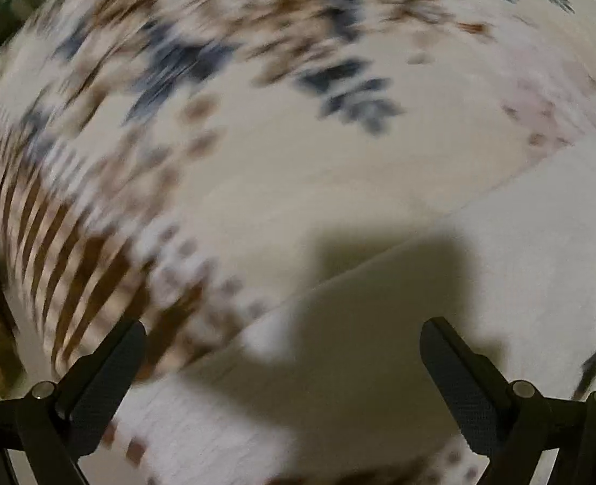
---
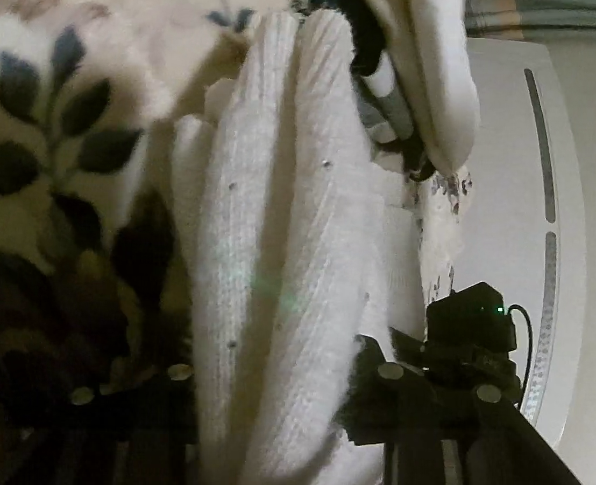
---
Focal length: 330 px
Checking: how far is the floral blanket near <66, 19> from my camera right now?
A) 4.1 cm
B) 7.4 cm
B) 7.4 cm
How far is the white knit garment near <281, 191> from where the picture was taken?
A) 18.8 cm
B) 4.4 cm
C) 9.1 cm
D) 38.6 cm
C) 9.1 cm
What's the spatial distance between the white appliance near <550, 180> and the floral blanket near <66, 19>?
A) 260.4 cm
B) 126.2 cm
B) 126.2 cm
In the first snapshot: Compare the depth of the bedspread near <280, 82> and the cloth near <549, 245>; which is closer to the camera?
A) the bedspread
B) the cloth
B) the cloth
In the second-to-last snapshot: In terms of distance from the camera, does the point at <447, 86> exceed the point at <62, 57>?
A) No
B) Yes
A) No
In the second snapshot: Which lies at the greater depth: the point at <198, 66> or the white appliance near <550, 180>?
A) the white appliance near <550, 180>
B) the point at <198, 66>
A) the white appliance near <550, 180>
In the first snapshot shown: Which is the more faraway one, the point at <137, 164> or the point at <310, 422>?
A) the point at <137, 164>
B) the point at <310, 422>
A) the point at <137, 164>
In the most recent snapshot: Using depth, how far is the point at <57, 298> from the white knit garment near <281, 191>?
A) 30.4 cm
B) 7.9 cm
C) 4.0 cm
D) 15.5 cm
B) 7.9 cm
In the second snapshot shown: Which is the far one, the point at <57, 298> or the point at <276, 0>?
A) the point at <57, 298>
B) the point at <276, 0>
B) the point at <276, 0>
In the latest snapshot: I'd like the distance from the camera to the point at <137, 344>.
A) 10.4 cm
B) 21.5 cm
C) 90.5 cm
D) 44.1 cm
A) 10.4 cm
